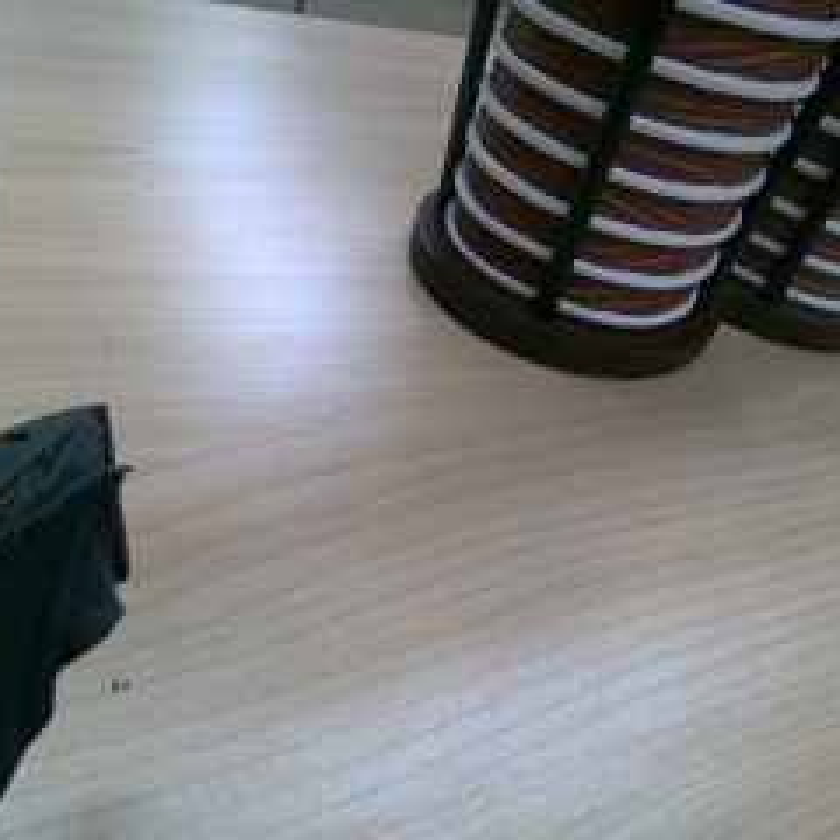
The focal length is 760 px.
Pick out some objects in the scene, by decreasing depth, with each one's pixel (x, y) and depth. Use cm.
1. brown ribbed paper cup: [502, 260], 22.8 cm
2. brown ribbed paper cup: [495, 201], 22.3 cm
3. brown ribbed paper cup: [509, 96], 20.9 cm
4. brown ribbed paper cup: [558, 180], 20.7 cm
5. brown ribbed paper cup: [663, 99], 18.4 cm
6. brown ribbed paper cup: [736, 50], 17.5 cm

